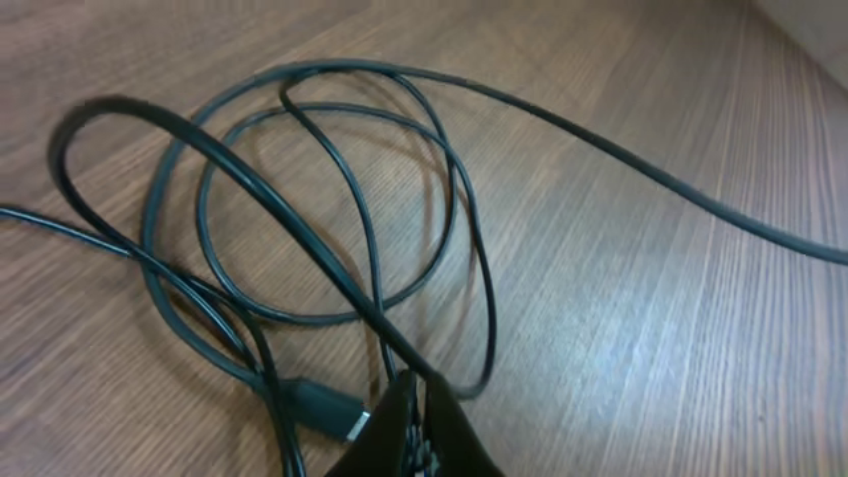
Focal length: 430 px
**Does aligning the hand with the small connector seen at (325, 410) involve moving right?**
No

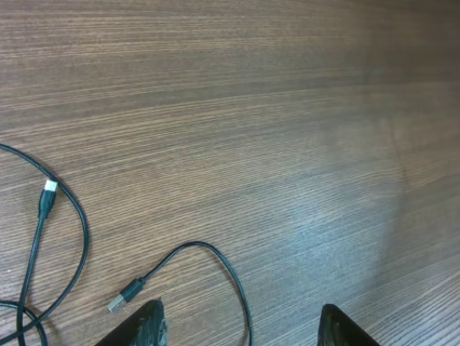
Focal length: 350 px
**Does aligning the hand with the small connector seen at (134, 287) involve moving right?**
No

